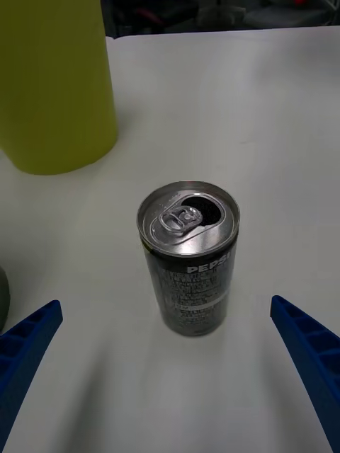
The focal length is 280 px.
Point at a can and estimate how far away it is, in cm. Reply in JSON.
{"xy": [189, 243], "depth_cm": 13.2}
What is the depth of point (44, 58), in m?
0.253
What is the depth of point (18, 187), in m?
0.341
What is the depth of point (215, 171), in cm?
32.5
